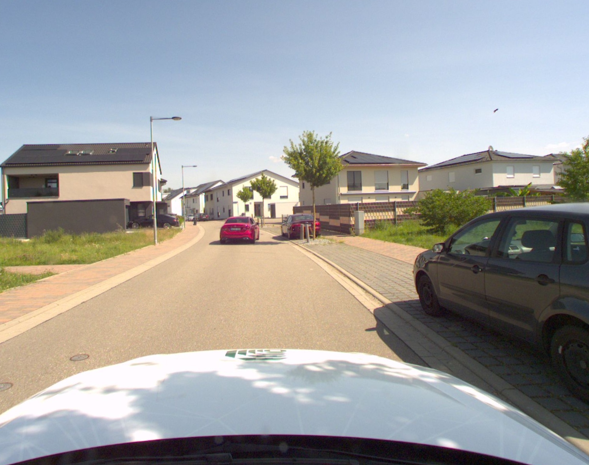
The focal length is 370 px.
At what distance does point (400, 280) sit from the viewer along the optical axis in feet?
27.1

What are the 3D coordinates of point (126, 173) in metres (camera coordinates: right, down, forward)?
(-16.31, -5.55, 34.09)

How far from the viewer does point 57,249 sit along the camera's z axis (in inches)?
583

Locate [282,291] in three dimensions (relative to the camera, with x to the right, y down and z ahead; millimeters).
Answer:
(-289, 1119, 7461)

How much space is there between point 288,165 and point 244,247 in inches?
205

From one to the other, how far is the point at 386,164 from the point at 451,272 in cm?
3724

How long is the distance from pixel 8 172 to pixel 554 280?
40578 millimetres

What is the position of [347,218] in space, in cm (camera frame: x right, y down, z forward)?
(300, -89, 2289)

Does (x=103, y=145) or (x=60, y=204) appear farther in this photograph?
(x=103, y=145)

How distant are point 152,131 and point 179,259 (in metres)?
8.83

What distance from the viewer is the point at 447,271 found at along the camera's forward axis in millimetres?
4914

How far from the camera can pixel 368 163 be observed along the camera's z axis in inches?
1582

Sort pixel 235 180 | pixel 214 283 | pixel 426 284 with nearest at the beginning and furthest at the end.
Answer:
pixel 426 284, pixel 214 283, pixel 235 180

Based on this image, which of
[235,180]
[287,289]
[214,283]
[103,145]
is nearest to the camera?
[287,289]

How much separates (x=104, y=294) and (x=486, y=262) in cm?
632

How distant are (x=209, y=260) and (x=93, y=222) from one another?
24.4 metres

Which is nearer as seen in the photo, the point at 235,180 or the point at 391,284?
the point at 391,284

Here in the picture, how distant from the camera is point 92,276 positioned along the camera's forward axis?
345 inches

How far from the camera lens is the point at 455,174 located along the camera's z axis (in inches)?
1911

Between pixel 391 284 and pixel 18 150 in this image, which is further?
pixel 18 150

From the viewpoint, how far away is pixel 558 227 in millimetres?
3396

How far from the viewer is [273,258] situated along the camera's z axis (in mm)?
12769

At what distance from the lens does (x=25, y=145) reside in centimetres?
3573
